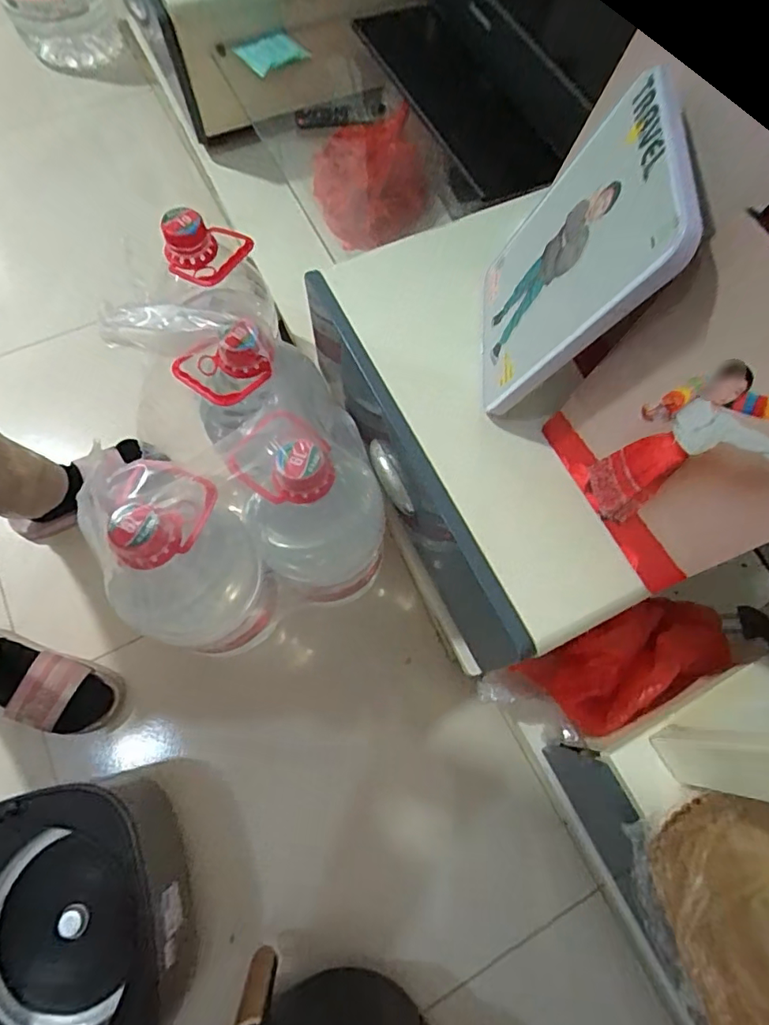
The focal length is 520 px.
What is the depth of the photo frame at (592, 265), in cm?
46.5
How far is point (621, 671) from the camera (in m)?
0.581
